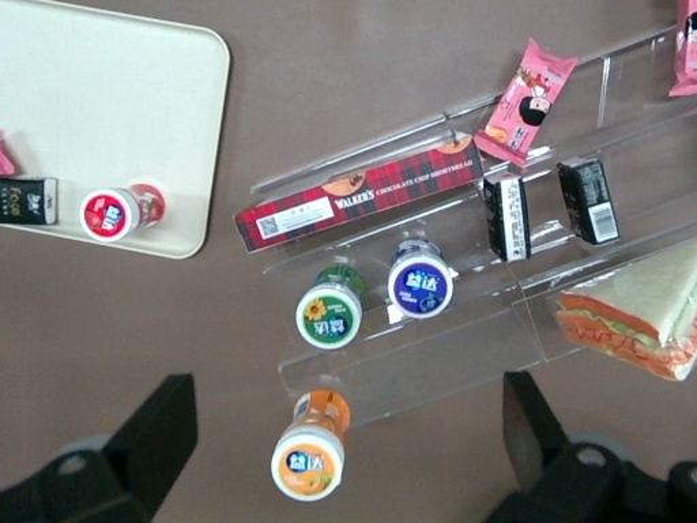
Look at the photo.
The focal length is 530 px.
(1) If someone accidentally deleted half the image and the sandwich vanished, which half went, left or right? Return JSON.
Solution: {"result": "right"}
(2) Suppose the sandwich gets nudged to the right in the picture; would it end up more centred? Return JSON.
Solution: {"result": "no"}
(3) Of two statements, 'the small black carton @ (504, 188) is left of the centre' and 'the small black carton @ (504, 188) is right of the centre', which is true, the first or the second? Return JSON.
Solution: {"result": "the second"}
